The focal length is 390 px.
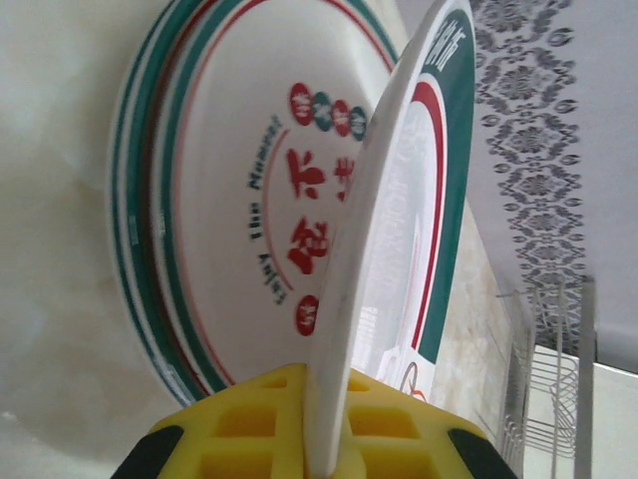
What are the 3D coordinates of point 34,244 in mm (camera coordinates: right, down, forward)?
(-75, 1, 105)

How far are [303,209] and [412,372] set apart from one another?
9.9cm

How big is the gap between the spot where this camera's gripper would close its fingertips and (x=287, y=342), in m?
0.056

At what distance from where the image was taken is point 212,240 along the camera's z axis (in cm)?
12.3

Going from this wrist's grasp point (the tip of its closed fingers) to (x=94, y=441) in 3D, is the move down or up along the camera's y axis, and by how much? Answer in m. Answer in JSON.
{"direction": "down", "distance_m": 0.026}

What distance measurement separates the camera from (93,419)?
0.117m

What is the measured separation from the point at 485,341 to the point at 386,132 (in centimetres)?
49.9

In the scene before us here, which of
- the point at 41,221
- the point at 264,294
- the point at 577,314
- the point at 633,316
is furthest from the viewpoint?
the point at 577,314

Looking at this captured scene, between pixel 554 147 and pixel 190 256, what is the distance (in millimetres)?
346

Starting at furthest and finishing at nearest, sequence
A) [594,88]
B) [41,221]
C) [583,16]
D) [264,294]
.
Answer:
1. [594,88]
2. [583,16]
3. [264,294]
4. [41,221]

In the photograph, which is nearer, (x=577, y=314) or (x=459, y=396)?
(x=459, y=396)

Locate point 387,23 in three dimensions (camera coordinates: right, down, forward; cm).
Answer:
(5.2, -15.2, 27.0)

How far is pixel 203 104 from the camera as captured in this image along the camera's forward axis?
0.115m

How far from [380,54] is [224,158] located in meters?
0.109

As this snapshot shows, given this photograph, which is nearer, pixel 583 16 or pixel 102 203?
pixel 102 203

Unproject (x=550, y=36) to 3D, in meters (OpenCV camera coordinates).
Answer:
(0.165, -0.143, 0.268)

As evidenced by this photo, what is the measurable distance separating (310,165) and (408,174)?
0.130 feet

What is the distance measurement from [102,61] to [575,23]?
0.290 m

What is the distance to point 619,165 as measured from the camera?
1.093 feet

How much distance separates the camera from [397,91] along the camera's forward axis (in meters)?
0.073

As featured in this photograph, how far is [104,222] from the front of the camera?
0.120 metres

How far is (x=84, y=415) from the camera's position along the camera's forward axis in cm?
11.5

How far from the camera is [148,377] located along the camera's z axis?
5.18 inches

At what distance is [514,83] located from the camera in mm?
304

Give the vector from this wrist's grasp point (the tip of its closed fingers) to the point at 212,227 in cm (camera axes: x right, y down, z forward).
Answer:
(-3.2, -3.9, 2.9)

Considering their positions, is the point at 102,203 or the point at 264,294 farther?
the point at 264,294

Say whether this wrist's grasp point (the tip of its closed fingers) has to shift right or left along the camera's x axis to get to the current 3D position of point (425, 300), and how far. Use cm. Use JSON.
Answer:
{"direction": "right", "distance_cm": 5.5}
